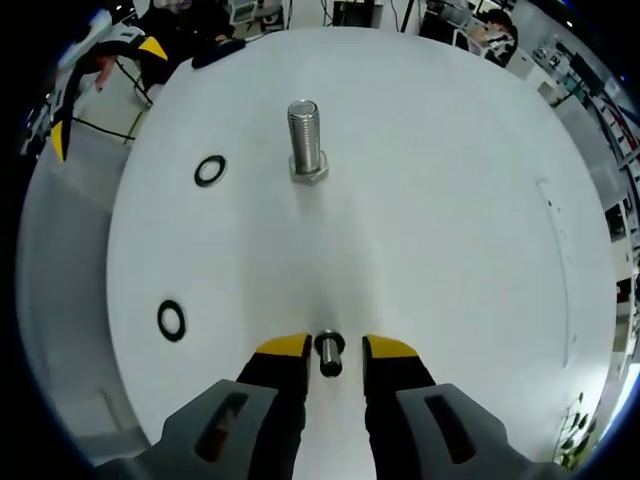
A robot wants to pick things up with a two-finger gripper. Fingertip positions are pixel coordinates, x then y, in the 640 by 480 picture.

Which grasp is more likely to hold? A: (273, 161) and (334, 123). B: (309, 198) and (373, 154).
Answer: A

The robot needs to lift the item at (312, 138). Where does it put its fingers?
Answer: [[261, 155], [347, 130]]

